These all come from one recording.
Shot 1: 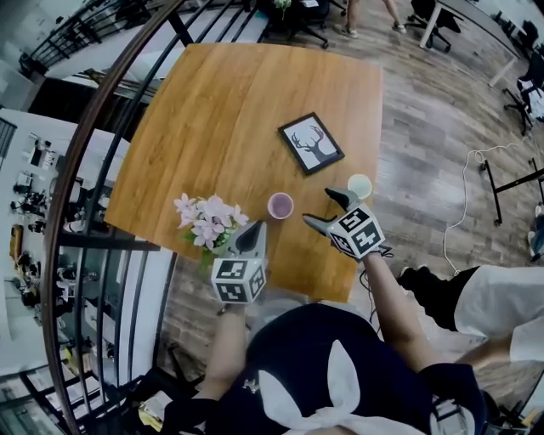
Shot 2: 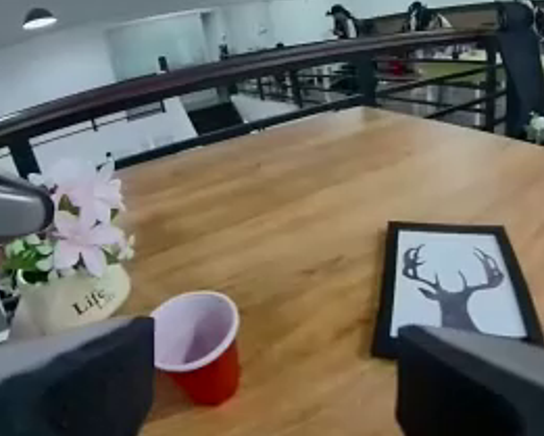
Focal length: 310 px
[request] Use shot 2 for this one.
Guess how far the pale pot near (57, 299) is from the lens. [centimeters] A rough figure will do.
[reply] 30 cm.
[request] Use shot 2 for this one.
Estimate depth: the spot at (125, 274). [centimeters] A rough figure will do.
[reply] 39 cm.
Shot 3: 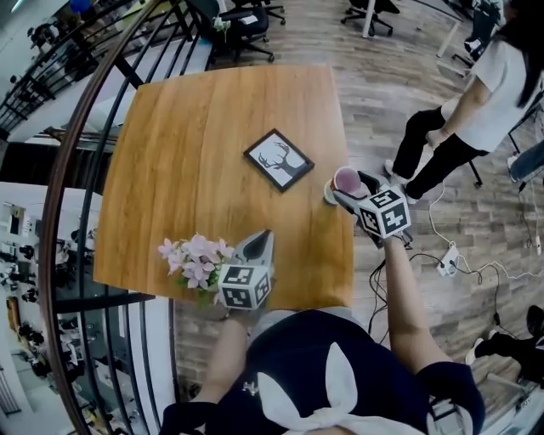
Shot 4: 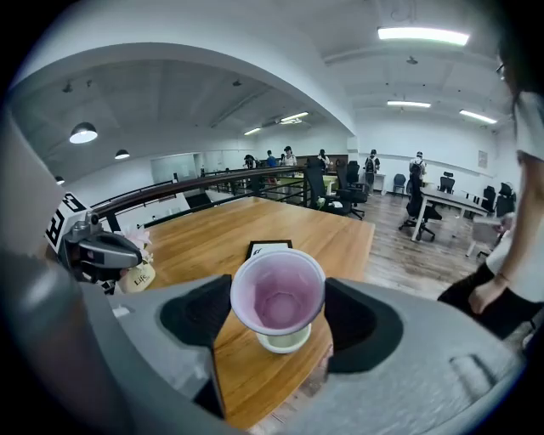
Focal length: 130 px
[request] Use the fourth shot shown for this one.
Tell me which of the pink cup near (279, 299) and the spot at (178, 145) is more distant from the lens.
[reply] The spot at (178, 145).
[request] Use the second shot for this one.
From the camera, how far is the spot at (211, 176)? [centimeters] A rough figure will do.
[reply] 70 cm.
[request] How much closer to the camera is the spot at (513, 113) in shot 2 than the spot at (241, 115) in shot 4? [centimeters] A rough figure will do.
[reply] 326 cm.
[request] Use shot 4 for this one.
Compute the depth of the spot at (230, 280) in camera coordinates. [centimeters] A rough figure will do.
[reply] 8 cm.
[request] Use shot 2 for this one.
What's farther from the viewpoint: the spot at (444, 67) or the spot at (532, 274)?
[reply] The spot at (444, 67).
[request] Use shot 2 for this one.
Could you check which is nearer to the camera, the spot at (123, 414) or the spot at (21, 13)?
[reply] The spot at (123, 414).
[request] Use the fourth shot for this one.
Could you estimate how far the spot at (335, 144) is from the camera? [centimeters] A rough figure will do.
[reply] 473 cm.
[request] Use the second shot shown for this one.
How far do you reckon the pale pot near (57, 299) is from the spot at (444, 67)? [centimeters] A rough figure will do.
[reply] 277 cm.
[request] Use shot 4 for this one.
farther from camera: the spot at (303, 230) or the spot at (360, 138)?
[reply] The spot at (360, 138).
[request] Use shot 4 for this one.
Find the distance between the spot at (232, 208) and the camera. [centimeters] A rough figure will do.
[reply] 92 cm.
